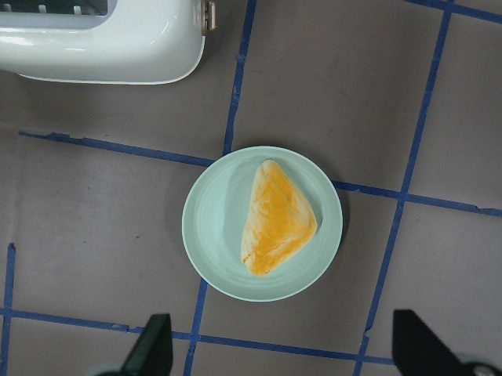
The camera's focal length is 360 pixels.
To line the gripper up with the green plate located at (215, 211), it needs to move 6 centimeters to the left.
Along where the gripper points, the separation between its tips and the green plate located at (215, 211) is 30 centimeters.
